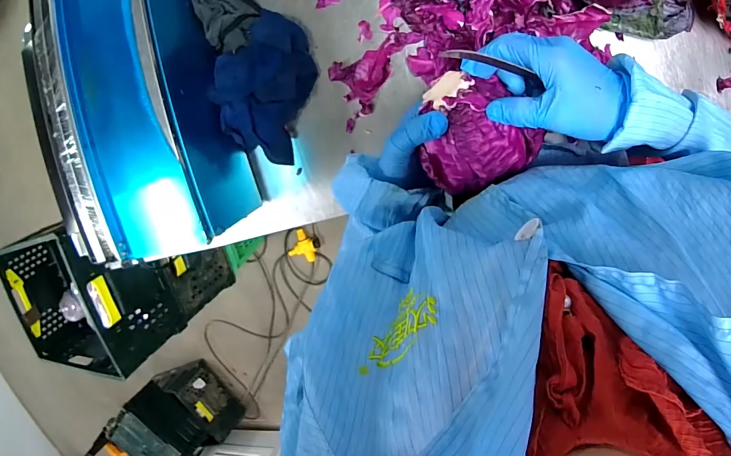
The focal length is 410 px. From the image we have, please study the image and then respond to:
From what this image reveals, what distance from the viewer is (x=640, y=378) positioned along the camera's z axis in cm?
13.6

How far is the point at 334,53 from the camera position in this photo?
52.5 cm

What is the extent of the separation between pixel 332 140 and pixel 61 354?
108.2cm

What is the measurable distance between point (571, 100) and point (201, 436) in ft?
6.474

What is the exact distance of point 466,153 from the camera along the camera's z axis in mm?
319

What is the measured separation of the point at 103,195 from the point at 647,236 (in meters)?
0.619

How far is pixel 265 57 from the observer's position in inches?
19.28

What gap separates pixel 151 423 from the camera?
1.476 metres

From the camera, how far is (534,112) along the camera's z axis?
27.0 cm

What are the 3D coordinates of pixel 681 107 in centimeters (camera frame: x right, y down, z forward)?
(23.4, -8.4, 22.9)

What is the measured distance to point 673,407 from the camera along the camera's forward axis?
4.75 inches

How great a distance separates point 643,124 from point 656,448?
0.702ft

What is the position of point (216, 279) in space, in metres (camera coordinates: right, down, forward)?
(-0.454, 0.163, 1.192)

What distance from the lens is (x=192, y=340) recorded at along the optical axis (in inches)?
70.86

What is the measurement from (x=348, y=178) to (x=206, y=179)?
255 millimetres

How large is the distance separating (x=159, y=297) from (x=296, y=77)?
73.7 centimetres

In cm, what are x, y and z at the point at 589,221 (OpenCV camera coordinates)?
(13.0, -0.1, 21.5)

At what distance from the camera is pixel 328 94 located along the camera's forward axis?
0.546 m
